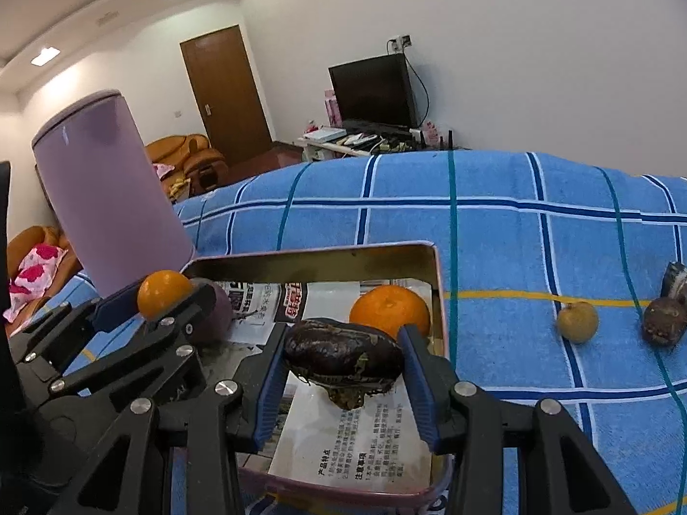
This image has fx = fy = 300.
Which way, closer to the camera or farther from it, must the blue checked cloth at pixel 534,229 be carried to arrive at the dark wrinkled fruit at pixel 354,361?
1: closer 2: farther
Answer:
1: closer
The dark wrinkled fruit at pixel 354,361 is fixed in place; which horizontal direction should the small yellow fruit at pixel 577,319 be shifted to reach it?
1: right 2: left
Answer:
2: left
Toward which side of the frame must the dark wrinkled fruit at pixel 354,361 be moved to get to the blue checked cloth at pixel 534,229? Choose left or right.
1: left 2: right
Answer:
2: right
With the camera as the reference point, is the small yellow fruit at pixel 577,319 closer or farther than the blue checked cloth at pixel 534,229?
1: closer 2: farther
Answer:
1: closer
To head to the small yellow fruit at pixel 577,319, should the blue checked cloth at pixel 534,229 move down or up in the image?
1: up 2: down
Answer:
2: down
